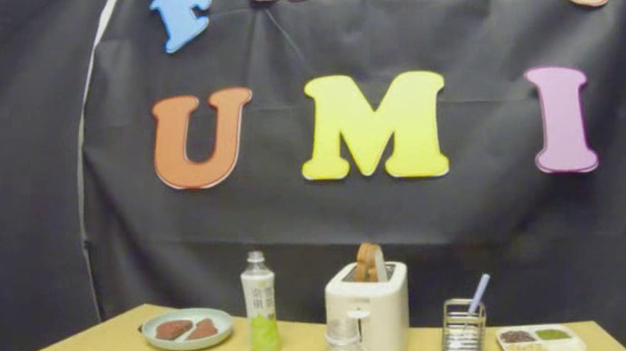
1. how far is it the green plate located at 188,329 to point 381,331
41.5 centimeters or so.
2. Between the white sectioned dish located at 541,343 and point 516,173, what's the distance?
42.5 centimeters or so.
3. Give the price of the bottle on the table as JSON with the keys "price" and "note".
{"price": null, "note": "The bottle's price can't be told from the photo."}
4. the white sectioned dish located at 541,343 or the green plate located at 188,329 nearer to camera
The nearer one is the white sectioned dish.
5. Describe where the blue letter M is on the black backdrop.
The letter M is yellow, not blue, and it hangs between the U and the I.
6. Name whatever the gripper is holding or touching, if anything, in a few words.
Nothing; no gripper is visible
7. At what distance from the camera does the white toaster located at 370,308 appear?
It's roughly 53.2 centimeters from the lens.
